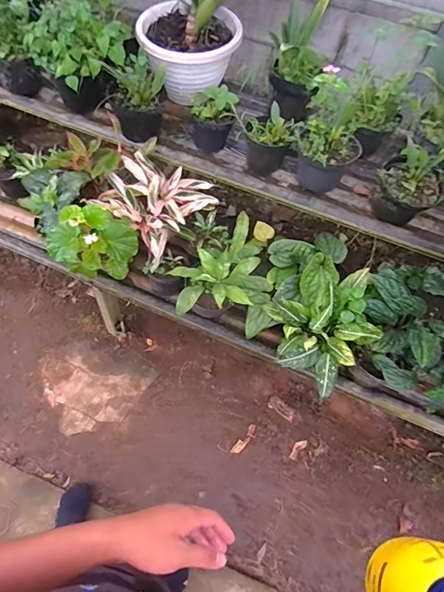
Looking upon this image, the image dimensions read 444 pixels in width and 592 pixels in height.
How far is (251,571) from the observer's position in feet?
4.231

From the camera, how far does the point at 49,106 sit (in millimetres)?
1313

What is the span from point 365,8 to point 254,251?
1112mm

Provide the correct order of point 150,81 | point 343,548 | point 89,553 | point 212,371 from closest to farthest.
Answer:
point 89,553 → point 150,81 → point 343,548 → point 212,371

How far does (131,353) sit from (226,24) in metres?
1.240

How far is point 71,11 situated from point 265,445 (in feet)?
4.936

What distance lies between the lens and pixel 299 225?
2.155 m

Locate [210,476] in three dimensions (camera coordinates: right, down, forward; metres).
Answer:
(-0.047, 0.669, 1.447)

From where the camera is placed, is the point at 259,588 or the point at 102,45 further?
the point at 259,588

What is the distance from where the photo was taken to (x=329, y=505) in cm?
140.7

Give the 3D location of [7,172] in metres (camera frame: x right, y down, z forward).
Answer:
(-0.798, -0.455, 1.439)

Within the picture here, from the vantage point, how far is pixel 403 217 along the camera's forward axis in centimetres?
118.1

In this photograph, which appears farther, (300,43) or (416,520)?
(416,520)

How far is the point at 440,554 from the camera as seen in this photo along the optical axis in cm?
46.1

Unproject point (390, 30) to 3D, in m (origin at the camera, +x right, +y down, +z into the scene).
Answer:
(0.487, -0.771, 1.211)

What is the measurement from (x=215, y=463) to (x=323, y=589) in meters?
0.518

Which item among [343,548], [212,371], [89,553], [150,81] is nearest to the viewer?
[89,553]

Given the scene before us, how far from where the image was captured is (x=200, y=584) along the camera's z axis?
47.98 inches

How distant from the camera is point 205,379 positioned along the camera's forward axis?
162.4 cm

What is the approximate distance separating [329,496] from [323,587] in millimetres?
274

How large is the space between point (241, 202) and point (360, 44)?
872 millimetres

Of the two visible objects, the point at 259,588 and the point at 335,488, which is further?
the point at 335,488

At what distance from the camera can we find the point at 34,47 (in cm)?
118.3
